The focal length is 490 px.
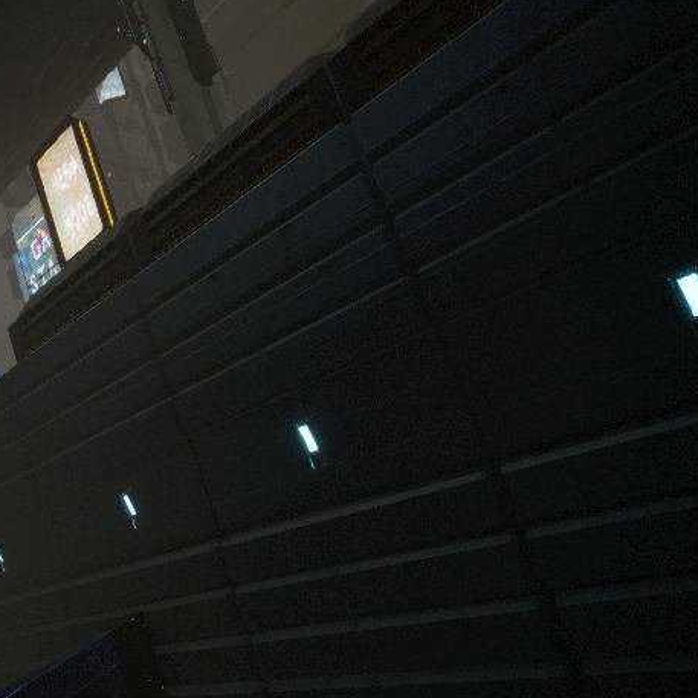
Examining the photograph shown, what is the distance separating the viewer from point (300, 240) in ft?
27.8

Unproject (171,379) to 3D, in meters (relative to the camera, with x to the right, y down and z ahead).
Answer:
(-3.75, 0.63, 10.33)

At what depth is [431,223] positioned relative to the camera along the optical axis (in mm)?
7310

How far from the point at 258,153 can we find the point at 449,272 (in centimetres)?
469

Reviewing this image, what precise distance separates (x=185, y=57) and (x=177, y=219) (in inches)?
281

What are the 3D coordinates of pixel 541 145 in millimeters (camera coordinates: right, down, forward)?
(2580, -2734, 6485)

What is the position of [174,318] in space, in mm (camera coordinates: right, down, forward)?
(-3631, -653, 10155)

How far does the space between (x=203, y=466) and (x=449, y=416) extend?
218 inches

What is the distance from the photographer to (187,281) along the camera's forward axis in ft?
32.8

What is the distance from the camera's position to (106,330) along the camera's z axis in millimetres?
11300

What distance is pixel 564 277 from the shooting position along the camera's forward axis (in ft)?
21.9

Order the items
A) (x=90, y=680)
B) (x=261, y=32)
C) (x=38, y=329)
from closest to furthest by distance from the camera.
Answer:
1. (x=90, y=680)
2. (x=38, y=329)
3. (x=261, y=32)

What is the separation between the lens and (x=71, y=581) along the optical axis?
13.2 metres

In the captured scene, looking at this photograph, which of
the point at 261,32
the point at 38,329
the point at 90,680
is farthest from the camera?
the point at 261,32

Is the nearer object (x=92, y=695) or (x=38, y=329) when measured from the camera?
(x=92, y=695)

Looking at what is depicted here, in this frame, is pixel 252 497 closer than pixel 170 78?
Yes

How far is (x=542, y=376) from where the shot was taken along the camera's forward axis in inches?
272

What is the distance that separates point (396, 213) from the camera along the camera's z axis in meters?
7.80

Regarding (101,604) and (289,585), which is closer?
(289,585)

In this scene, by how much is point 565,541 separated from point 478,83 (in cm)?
650

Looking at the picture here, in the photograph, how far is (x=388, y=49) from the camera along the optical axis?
7.89 meters

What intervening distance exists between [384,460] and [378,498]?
0.65 meters

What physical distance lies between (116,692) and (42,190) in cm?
1370
